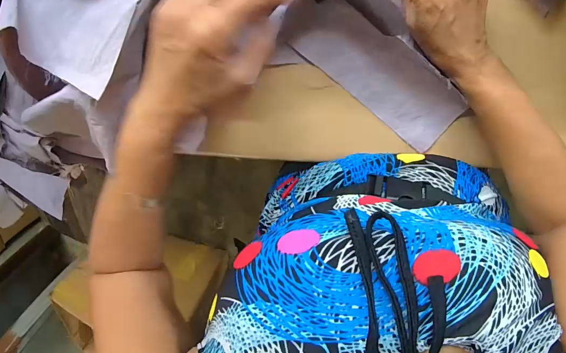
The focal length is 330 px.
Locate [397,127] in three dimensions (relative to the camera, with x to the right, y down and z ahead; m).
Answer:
(0.113, -0.048, 0.309)

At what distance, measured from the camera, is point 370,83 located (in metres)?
0.298

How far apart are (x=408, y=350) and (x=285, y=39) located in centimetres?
27.6

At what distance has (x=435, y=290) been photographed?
6.35 inches

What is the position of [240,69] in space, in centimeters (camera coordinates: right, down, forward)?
(-2.7, -6.4, 19.1)

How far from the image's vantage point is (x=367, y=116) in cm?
31.0

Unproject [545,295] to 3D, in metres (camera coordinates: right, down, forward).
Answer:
(0.165, 0.087, 0.154)

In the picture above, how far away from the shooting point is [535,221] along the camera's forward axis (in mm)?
231

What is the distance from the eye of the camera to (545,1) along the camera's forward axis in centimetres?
20.7

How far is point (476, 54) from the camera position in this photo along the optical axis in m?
0.218

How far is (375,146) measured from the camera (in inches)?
12.59

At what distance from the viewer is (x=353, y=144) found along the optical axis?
32.4cm

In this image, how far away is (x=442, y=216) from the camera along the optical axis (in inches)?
8.56
